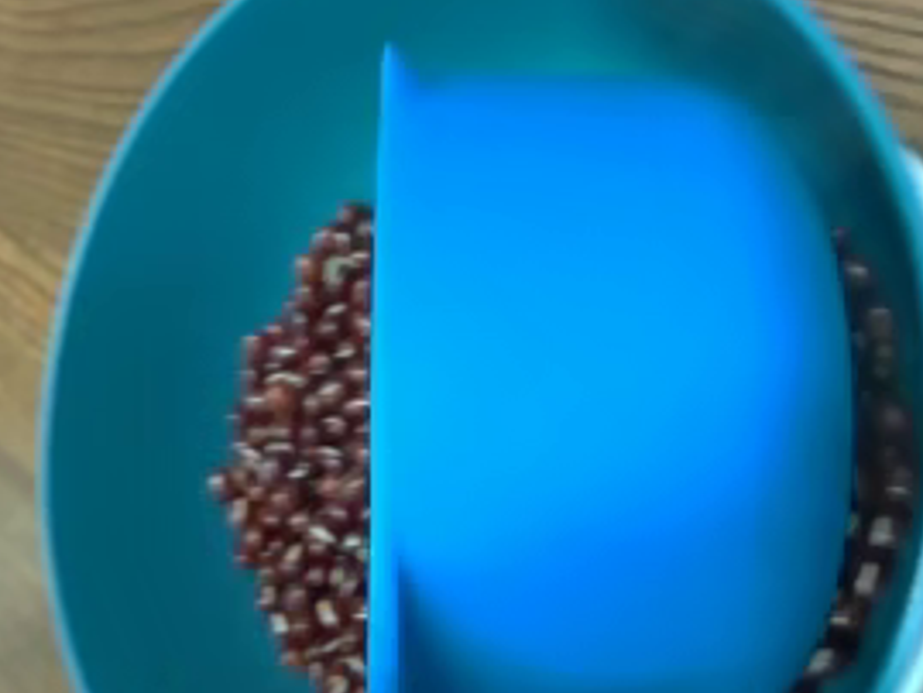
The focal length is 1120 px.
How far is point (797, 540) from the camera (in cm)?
10.6
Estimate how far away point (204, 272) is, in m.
0.235
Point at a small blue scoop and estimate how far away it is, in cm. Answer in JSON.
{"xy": [612, 368], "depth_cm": 10.2}
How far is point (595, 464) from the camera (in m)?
0.101
